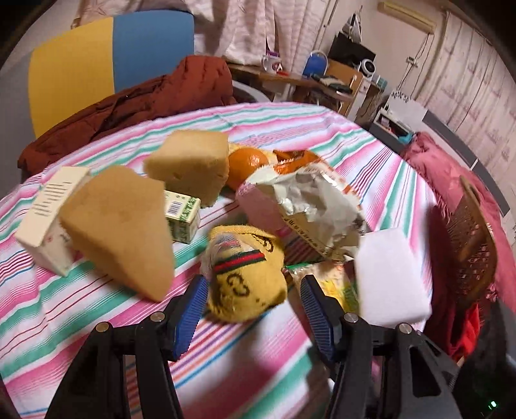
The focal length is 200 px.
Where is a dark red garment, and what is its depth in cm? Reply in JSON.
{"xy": [201, 83], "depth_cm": 33.2}
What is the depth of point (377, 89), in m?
1.699
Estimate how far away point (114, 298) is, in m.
0.120
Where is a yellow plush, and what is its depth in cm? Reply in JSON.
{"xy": [244, 256], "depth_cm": 11.9}
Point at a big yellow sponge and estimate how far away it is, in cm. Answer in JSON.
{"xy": [190, 162], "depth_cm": 16.1}
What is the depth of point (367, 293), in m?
0.124
